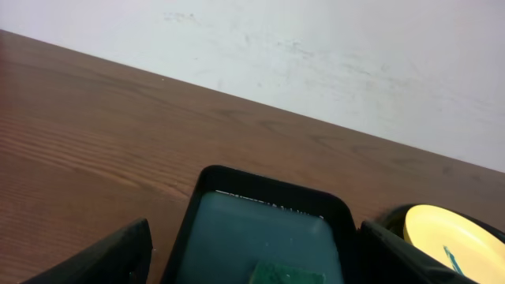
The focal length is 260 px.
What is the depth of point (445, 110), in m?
0.63
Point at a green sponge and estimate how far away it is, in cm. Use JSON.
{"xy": [271, 273], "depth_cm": 22.4}
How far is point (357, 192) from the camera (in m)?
0.41
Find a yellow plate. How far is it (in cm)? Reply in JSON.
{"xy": [451, 239], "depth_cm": 37.1}
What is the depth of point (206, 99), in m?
0.53
